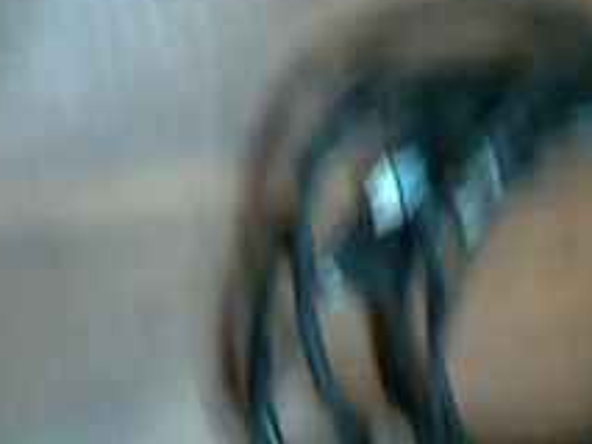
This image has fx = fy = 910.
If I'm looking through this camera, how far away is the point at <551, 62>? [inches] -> The point at <551, 62> sits about 7.9 in away.
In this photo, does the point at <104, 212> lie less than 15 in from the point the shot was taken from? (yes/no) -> Yes.
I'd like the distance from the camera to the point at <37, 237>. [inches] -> Close to 6.7 in.
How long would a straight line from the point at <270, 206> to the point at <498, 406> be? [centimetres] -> 8.0 cm
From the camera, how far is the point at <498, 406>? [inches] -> Looks like 8.6 in.
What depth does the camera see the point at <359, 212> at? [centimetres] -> It's about 19.2 cm away.
